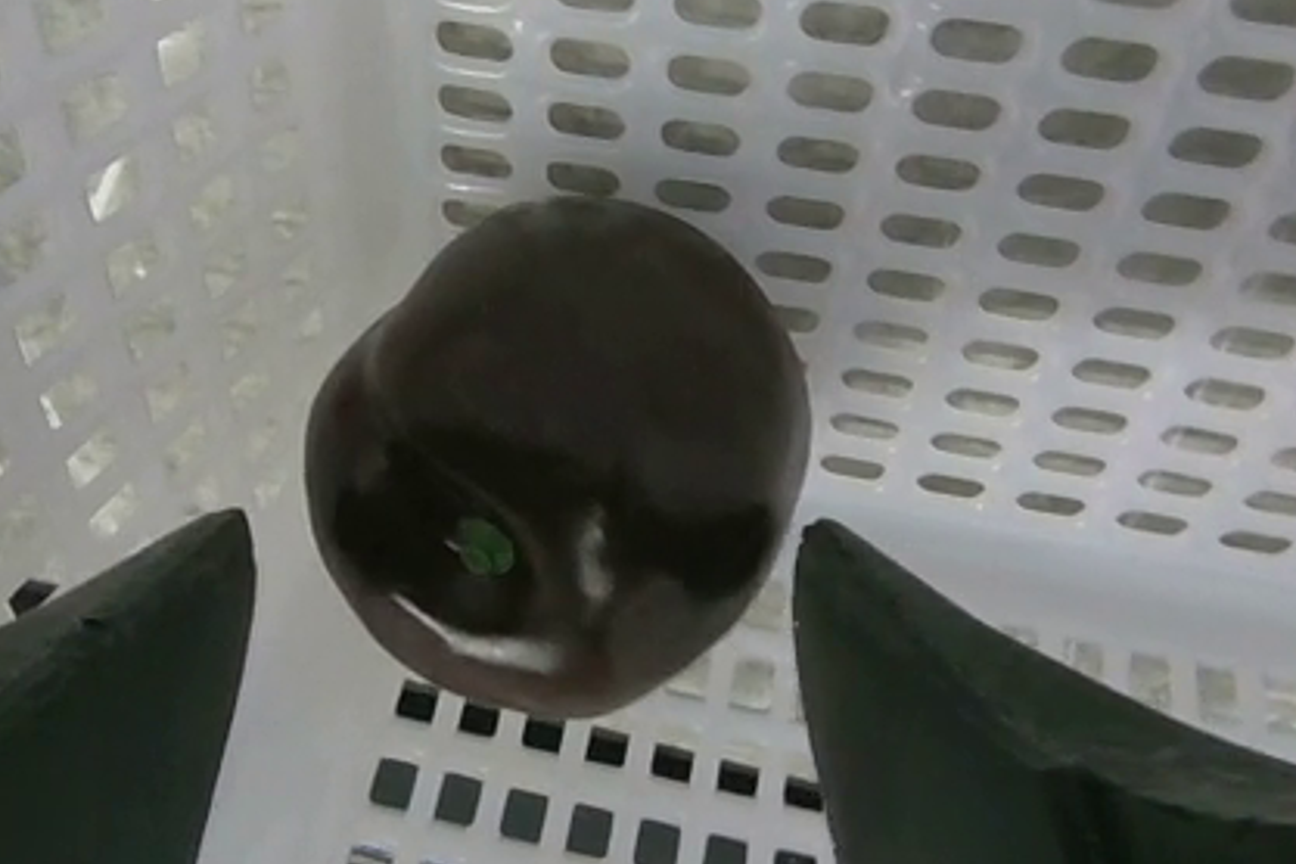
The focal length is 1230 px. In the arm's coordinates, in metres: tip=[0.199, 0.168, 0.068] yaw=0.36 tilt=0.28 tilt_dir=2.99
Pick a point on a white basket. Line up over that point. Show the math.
White basket: pixel (20, 88)
Spot straight below the gripper: (515, 542)
Gap right in the picture: about -0.048 m
Gap up in the picture: about 0.057 m
Picture right, in the arm's axes = (cos(yaw), sin(yaw)) = (cos(0.36), sin(0.36)) = (0.936, 0.352)
Picture up, in the arm's axes = (-sin(yaw), cos(yaw)) = (-0.352, 0.936)
Move = gap right * picture right + gap up * picture up = -0.048 * (0.936, 0.352) + 0.057 * (-0.352, 0.936) = (-0.065, 0.036) m
New position = tip + move = (0.199, 0.168) + (-0.065, 0.036) = (0.134, 0.204) m
Distance to move = sqrt((-0.065)^2 + 0.036^2) = 0.074 m
Lined up to begin with (within 0.02 m)? 0.074 >= 0.02, so no
